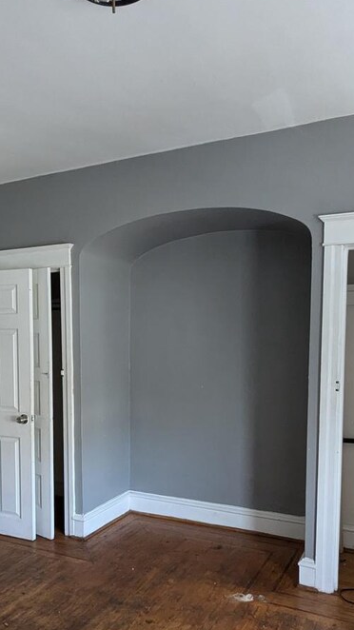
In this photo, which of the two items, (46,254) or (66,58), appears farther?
(46,254)

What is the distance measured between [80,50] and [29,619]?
281cm

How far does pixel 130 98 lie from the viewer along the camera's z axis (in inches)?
110

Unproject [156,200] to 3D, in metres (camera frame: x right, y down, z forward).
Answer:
(-0.15, -0.75, 3.61)

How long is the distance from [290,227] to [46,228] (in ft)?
5.85

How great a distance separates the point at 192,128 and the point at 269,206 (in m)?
0.65

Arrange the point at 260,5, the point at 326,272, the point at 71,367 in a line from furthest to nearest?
the point at 71,367 → the point at 326,272 → the point at 260,5

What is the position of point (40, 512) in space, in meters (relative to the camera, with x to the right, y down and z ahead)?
(-1.06, 1.54, 3.78)

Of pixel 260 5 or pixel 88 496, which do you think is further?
pixel 88 496

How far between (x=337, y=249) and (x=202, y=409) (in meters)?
1.75

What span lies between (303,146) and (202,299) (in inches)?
57.0

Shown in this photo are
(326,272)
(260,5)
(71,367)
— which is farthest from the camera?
(71,367)

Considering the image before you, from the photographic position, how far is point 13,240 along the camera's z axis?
13.4ft

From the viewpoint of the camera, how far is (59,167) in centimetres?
382

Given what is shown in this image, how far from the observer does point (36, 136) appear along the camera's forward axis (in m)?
3.24

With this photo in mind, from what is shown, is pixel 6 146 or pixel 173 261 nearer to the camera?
pixel 6 146

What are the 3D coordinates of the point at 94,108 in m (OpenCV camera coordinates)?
(-0.45, -1.08, 2.90)

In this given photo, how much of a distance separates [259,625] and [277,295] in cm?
230

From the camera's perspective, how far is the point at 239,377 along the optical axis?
13.4 feet

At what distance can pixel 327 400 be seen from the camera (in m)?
3.07

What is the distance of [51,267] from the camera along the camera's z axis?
3904mm

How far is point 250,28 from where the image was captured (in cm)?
225

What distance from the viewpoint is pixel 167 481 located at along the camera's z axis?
4.32 meters
